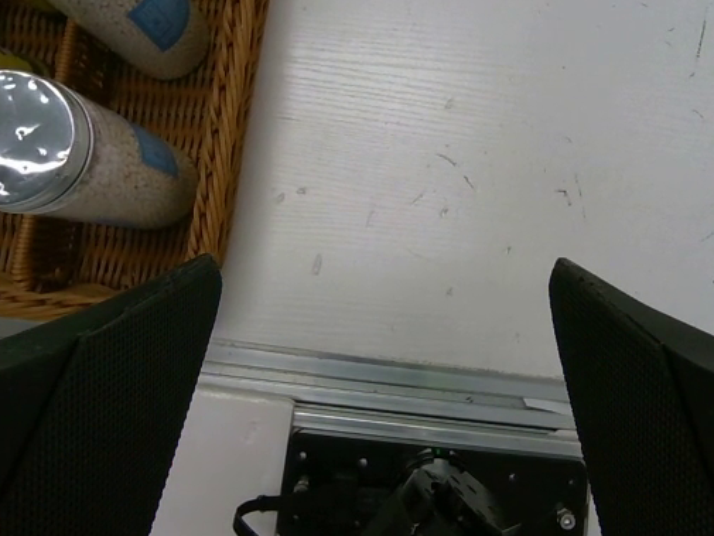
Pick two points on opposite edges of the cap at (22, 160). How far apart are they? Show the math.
True size ≈ 5.6 cm
Edge pixels: (22, 72), (22, 211)
Size in pixels = 211 − 72 = 139 px
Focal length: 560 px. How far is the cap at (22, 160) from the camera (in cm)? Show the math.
Depth = focal length × true size / size in pixels = 560 × 5.6 / 139 = 22.6 cm
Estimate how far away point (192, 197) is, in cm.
35.8
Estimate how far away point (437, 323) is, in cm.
37.4
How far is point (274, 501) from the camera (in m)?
0.328
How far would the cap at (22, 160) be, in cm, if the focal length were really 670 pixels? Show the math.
Depth = focal length × true size / size in pixels = 670 × 5.6 / 139 = 27.0 cm
